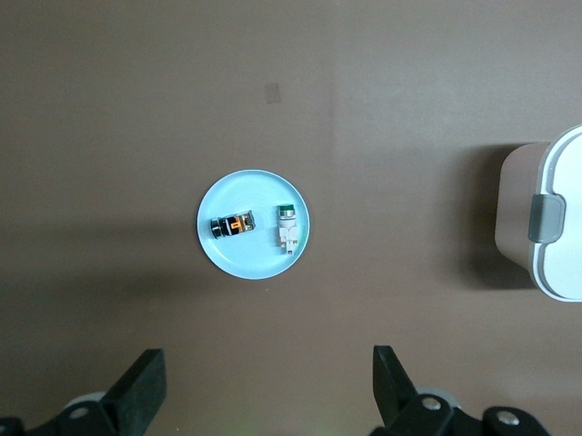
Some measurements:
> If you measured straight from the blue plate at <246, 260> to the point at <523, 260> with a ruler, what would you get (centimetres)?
42.8 cm
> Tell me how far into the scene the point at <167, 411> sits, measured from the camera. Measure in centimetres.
65.8 cm
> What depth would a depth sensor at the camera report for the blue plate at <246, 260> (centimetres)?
60.7 cm
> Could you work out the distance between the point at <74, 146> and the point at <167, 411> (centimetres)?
50.3 cm
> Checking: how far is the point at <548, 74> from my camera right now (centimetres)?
56.7 cm
